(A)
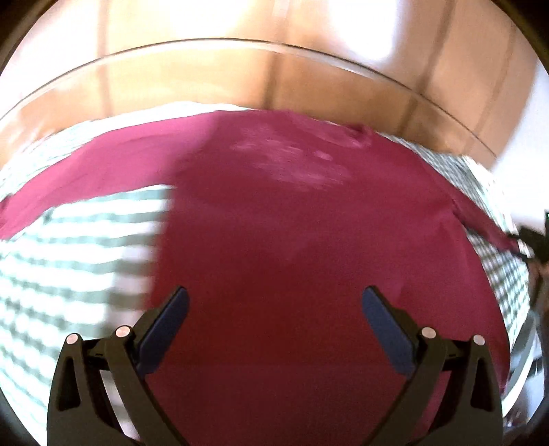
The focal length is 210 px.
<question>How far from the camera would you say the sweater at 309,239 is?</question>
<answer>16.8 cm</answer>
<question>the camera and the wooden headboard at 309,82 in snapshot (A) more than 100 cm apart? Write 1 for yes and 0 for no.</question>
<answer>0</answer>
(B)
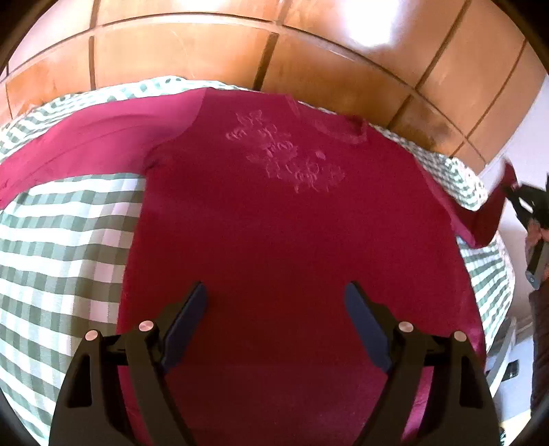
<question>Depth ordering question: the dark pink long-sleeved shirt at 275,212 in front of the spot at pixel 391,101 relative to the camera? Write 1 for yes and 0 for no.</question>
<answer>1</answer>
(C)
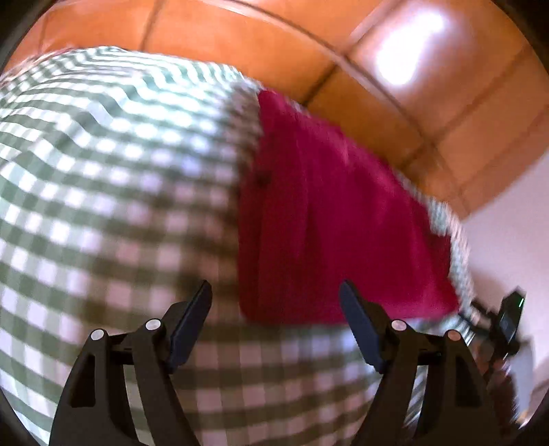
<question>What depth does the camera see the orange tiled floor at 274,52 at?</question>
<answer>31.4 cm</answer>
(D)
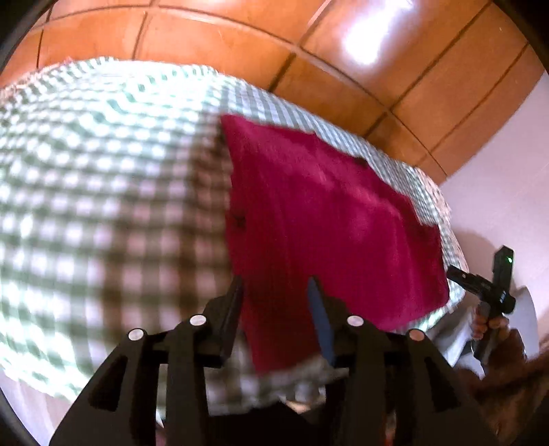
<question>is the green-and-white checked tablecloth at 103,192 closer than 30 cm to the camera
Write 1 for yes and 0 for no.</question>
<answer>1</answer>
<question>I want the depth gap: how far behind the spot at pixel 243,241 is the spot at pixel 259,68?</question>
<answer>27.0 cm</answer>
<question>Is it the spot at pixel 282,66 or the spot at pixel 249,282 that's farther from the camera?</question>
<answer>the spot at pixel 282,66</answer>
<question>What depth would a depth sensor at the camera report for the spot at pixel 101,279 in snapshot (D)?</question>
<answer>10.4 cm</answer>
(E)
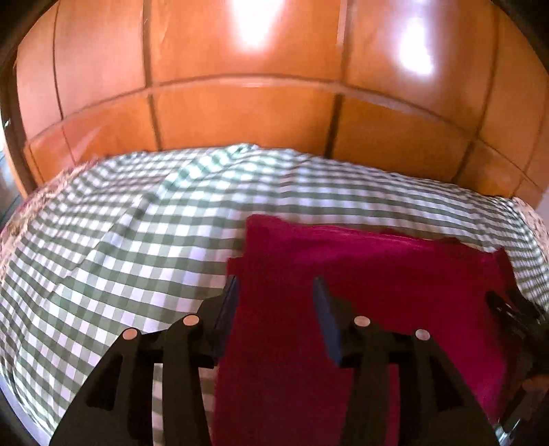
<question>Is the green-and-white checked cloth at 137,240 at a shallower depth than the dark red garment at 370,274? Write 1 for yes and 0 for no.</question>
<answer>0</answer>
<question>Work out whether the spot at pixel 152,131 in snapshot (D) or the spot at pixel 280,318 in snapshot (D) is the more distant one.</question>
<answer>the spot at pixel 152,131 in snapshot (D)</answer>
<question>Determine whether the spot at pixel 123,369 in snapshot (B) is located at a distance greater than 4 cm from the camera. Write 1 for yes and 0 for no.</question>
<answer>1</answer>
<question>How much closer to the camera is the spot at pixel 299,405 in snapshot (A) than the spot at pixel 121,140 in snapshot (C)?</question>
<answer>3.6 cm</answer>
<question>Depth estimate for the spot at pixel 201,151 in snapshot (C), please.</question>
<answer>17.0 cm</answer>
